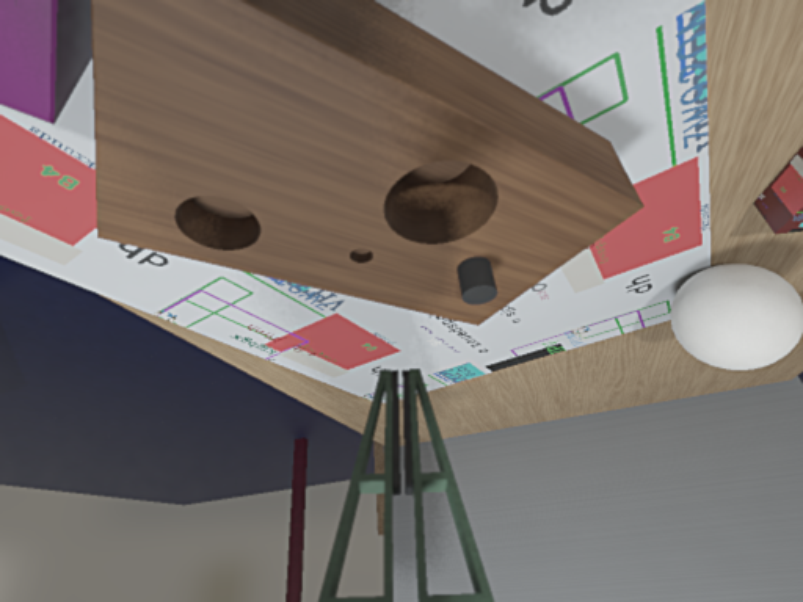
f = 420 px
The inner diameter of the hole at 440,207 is 42mm.
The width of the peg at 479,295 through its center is 15mm.
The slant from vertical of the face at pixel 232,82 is 90 degrees.
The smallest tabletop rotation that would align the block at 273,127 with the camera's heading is 57 degrees.
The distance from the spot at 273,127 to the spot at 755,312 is 268mm.
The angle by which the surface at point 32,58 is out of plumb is 90 degrees.
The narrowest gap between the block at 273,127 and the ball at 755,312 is 123mm.
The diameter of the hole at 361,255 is 10mm.
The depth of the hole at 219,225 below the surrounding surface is 17mm.
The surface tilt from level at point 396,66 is 90 degrees.
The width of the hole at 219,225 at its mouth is 29mm.
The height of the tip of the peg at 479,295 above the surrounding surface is 15mm.
